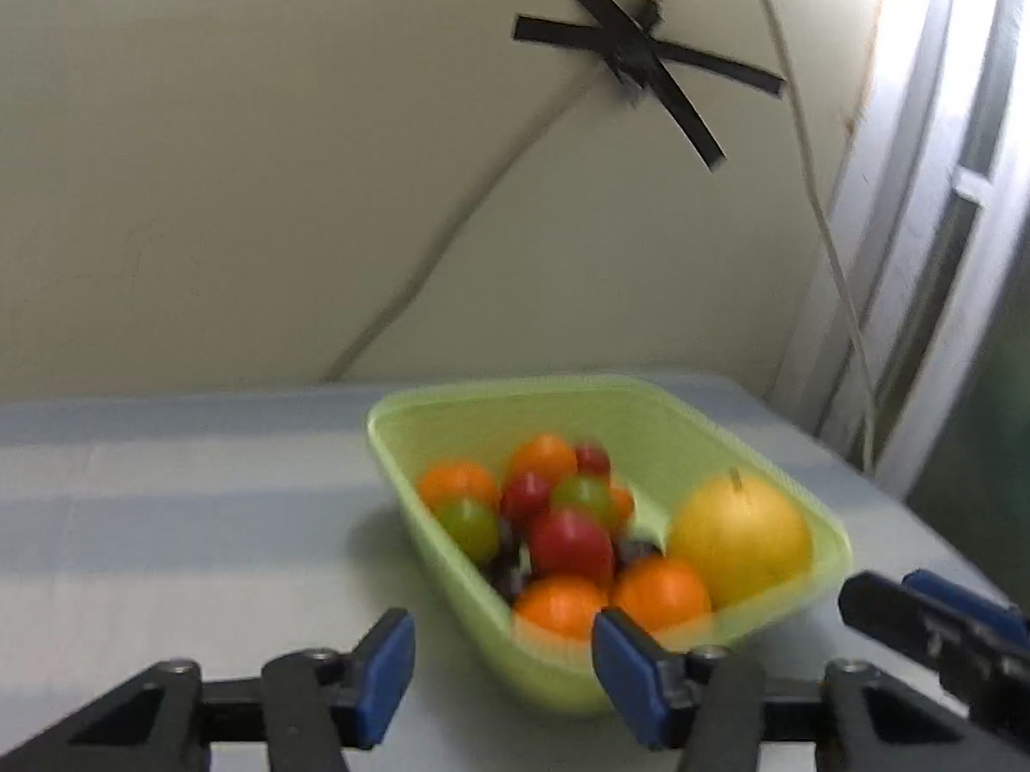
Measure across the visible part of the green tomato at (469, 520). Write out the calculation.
Real size ~ 2.8 cm
Edges: (452, 499), (496, 553)
Apparent size = sqrt((496 - 452)**2 + (553 - 499)**2) = 70 px
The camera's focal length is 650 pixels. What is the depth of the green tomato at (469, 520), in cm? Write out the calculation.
Distance = focal length * real size / apparent size = 650 * 2.8 / 70 = 26.0 cm
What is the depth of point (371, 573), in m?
0.273
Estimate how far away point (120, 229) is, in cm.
32.4
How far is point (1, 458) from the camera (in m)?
0.288
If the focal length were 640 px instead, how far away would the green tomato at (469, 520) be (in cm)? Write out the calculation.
Distance = focal length * real size / apparent size = 640 * 2.8 / 70 = 25.6 cm
